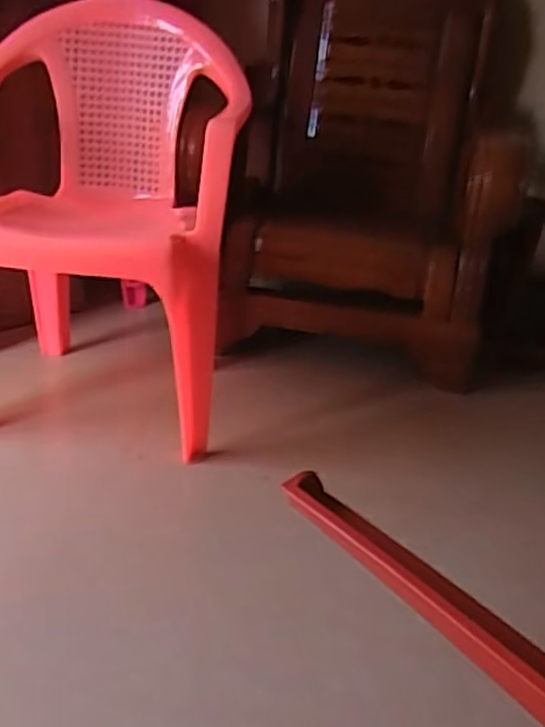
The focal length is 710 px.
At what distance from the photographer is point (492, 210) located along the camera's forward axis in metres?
1.357

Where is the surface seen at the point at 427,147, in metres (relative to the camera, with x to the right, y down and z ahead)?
(0.386, -0.540, 1.770)

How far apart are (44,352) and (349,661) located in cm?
105.0

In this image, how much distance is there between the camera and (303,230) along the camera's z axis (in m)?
1.542

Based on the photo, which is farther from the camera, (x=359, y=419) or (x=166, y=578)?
(x=359, y=419)

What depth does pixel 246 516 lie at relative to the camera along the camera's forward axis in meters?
1.163

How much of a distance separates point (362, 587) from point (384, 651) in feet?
0.363

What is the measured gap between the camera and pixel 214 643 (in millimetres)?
967

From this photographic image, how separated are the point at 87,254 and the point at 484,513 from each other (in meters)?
0.945

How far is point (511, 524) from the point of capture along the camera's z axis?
1491mm

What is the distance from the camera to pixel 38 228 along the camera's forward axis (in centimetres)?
125.1

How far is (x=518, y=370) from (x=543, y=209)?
1.171ft

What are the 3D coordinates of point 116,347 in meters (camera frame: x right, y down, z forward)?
(-0.360, -0.037, 1.650)

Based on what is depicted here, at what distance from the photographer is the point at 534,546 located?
1483 millimetres

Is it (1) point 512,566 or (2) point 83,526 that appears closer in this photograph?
(2) point 83,526

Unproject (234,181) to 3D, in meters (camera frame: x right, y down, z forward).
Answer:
(-0.088, -0.415, 1.626)

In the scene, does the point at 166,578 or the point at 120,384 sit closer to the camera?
the point at 166,578

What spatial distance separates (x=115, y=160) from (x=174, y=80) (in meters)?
0.275

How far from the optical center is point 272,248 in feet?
5.075

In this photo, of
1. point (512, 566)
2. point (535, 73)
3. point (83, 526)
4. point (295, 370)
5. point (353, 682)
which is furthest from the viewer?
point (535, 73)

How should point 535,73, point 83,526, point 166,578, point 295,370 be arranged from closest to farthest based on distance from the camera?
point 166,578
point 83,526
point 295,370
point 535,73

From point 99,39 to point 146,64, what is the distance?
94 mm

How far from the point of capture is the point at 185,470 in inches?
50.23
